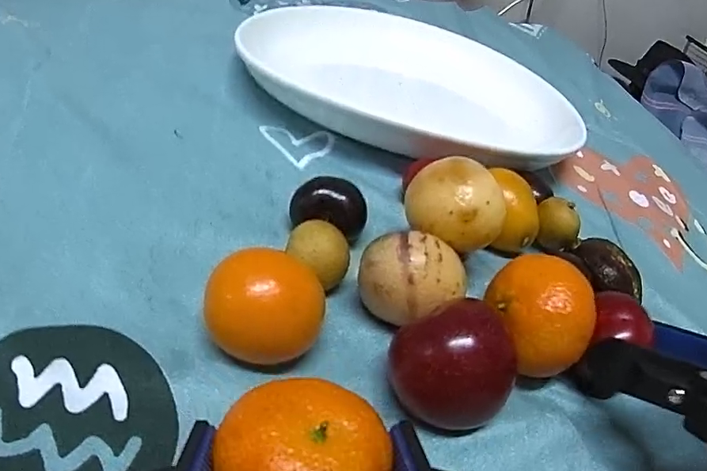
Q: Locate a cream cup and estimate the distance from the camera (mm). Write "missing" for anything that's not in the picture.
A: missing
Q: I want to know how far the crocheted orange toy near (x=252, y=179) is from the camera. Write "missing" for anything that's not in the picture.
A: missing
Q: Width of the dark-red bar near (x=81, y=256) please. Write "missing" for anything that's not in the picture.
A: missing
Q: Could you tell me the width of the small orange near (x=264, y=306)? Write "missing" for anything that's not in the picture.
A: Approximately 38 mm
